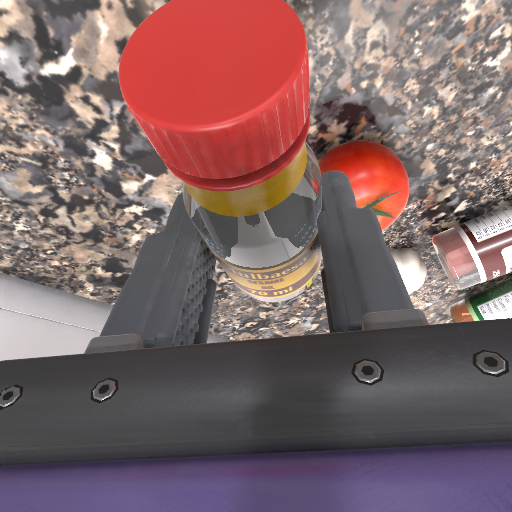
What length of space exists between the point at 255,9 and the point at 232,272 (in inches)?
3.25

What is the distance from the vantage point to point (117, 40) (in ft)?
0.629

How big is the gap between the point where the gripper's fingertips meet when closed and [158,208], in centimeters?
15.3

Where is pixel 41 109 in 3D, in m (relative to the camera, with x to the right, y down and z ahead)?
(-0.117, -0.080, 0.213)

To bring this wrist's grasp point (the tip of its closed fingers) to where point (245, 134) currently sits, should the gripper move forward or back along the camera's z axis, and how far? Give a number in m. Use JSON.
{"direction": "back", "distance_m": 0.083}

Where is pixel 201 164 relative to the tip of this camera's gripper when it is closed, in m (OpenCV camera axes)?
(-0.014, -0.001, -0.075)

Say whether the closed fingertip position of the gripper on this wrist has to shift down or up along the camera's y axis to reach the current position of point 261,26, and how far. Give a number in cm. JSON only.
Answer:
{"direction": "up", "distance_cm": 2.6}

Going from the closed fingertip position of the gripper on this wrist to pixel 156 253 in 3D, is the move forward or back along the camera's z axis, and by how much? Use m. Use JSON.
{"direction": "back", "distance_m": 0.038}

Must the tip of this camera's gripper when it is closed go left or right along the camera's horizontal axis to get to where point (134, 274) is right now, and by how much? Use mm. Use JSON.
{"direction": "left", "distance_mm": 37}

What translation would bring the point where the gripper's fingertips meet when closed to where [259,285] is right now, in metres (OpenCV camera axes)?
(-0.002, 0.028, -0.011)

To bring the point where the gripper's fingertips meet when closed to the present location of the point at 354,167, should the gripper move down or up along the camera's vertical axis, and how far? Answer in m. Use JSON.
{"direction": "up", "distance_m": 0.036}

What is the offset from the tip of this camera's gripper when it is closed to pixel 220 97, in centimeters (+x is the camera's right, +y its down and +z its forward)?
(-1.0, -1.1, -8.4)

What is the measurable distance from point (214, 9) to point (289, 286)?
0.095 metres

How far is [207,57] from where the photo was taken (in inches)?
2.87

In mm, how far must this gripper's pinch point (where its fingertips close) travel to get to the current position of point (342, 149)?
118

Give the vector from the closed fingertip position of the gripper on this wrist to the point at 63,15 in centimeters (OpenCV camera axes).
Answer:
(-9.2, -9.4, 2.7)

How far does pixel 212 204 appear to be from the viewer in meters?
0.099

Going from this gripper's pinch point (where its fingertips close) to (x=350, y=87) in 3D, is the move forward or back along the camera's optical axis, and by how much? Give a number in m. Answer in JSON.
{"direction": "forward", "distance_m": 0.078}

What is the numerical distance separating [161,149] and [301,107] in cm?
2.9

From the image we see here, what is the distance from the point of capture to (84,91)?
0.209 m
